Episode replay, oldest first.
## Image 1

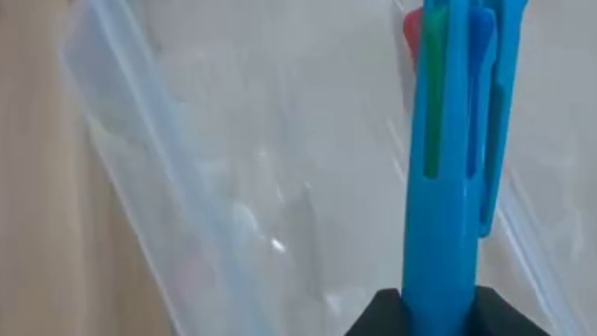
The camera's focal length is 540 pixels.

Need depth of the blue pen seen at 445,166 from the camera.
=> It's 8.9 centimeters away.
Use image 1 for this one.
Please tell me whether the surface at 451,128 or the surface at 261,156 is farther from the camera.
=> The surface at 261,156 is the more distant one.
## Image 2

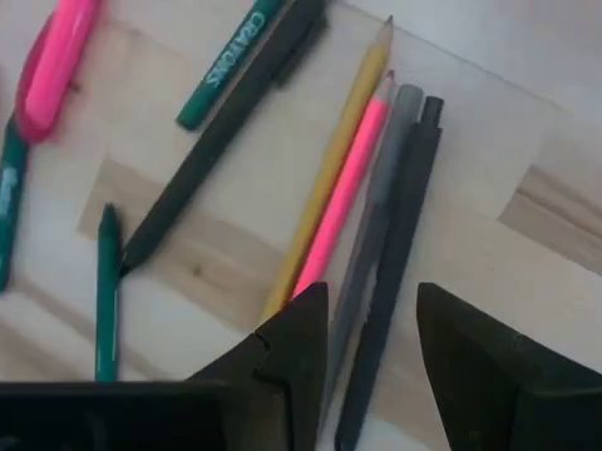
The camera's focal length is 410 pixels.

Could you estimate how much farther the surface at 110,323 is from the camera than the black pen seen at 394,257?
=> Close to 3.8 centimeters.
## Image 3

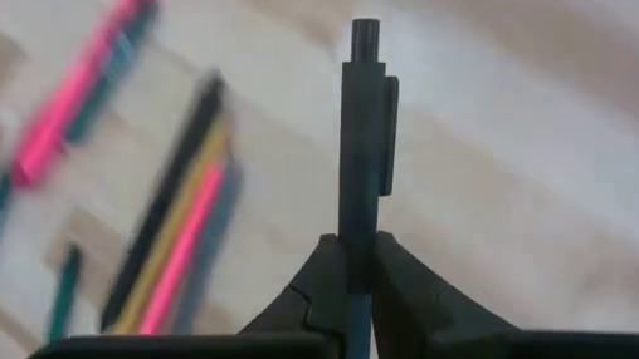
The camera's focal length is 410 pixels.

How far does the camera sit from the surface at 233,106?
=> 20.8 centimeters or so.
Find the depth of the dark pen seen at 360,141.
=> Looks like 9.7 centimeters.
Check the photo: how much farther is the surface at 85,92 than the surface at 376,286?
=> About 12.9 centimeters.
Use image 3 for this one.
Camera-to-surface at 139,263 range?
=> 20.5 centimeters or so.
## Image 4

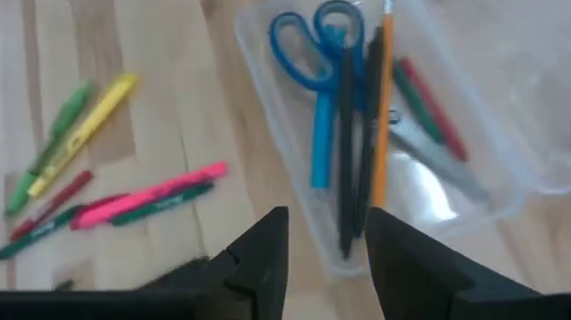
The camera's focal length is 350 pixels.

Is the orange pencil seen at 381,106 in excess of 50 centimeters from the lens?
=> no
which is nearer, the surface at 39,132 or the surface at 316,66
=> The nearer one is the surface at 316,66.
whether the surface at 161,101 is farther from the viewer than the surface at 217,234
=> yes
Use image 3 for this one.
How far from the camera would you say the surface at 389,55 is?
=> The depth is 20.1 centimeters.
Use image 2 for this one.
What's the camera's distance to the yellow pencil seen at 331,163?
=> 15.3 centimeters or so.
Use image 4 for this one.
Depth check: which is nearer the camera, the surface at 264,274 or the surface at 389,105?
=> That would be the surface at 264,274.
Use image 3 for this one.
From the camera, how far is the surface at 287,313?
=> Maybe 6.5 centimeters.
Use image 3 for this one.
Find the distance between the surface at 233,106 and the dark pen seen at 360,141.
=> approx 12.6 centimeters
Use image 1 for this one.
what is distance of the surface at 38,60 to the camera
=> Roughly 23.1 centimeters.
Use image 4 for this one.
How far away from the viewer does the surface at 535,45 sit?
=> The depth is 24.9 centimeters.
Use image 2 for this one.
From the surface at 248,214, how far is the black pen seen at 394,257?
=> Close to 6.0 centimeters.
